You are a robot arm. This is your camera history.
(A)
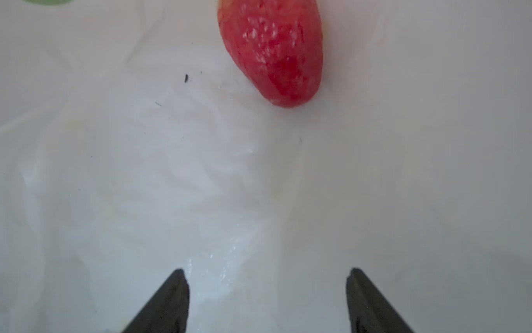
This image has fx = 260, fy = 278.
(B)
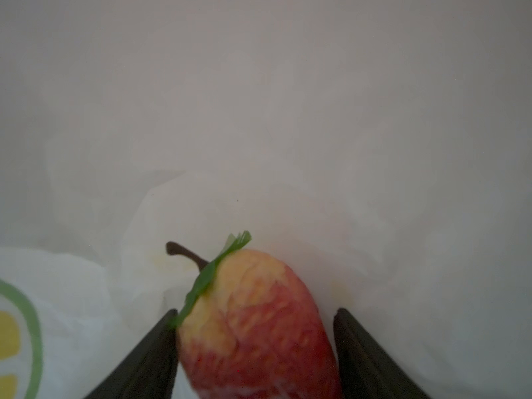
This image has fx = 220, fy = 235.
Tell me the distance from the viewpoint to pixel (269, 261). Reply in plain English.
Close to 89 mm.
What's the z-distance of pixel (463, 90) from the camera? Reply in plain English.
Its depth is about 111 mm.
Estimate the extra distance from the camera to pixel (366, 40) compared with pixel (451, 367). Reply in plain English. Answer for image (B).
Depth difference is 50 mm.
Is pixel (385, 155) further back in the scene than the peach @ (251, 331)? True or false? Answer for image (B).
True.
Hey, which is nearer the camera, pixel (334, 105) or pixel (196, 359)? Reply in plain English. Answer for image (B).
Pixel (196, 359) is in front.
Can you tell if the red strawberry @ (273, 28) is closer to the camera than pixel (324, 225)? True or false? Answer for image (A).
True.
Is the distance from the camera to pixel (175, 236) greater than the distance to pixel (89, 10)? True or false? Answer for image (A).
False.
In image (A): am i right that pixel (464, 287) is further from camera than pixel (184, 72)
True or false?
False.
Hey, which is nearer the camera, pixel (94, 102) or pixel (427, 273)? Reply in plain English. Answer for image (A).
Going with pixel (427, 273).
